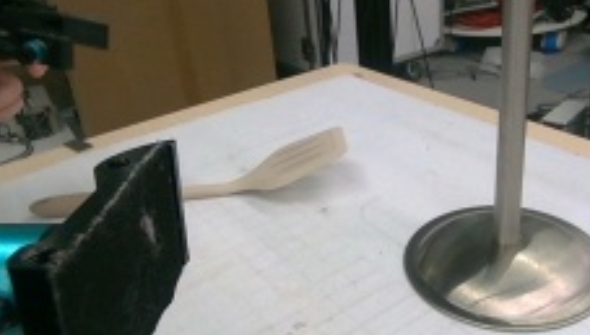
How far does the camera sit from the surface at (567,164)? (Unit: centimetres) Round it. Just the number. 53
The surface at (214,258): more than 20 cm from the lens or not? yes
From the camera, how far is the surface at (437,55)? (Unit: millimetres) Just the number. 3179
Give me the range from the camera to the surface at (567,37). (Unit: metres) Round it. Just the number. 3.18
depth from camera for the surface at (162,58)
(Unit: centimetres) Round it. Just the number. 216
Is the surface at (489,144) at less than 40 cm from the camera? no
